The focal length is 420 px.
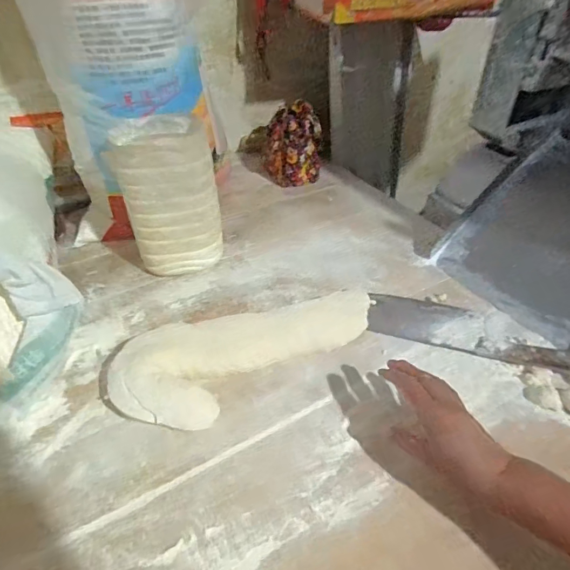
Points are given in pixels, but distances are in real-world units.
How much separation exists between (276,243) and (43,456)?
50.8 centimetres

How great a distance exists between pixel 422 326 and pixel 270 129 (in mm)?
682

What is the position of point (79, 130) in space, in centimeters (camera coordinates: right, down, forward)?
(-36.9, -27.6, 76.2)

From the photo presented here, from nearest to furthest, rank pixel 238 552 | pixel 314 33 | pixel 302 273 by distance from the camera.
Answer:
pixel 238 552, pixel 302 273, pixel 314 33

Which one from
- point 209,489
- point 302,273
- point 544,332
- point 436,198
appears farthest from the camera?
point 436,198

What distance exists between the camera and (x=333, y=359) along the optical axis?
0.608 meters

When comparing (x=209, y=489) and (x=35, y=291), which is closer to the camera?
(x=209, y=489)

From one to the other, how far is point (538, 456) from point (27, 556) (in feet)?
1.853

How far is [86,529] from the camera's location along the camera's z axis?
443 millimetres

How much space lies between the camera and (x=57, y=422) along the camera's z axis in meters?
0.535

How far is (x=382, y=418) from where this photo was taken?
1.744 feet

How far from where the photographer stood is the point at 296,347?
2.005ft

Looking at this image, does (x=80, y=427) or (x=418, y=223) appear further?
(x=418, y=223)

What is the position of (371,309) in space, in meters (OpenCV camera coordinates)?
(0.134, 0.038, 0.657)

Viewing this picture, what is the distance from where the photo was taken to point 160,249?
27.00 inches

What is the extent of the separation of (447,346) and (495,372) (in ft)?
0.227

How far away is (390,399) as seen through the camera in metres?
0.553

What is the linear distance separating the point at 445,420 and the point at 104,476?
386mm

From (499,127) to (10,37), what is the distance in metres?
0.949

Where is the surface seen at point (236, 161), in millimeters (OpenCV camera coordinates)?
(-132, -335, 1150)

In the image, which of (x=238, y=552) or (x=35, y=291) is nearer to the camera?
(x=238, y=552)

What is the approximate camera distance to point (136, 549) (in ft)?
1.405

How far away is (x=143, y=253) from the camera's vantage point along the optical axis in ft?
2.416
